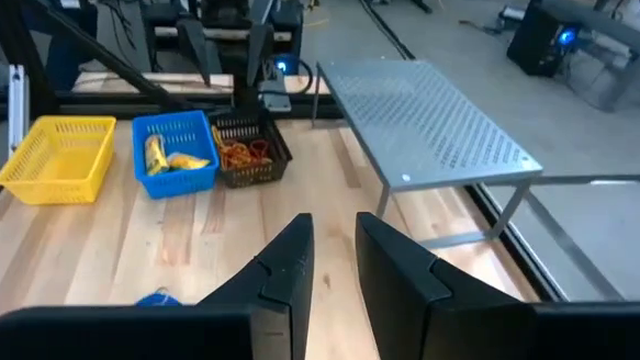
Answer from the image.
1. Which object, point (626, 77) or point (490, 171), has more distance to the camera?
point (626, 77)
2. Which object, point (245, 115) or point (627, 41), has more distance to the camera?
point (627, 41)
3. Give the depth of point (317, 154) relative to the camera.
around 65.0 centimetres
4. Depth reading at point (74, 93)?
around 65.7 centimetres
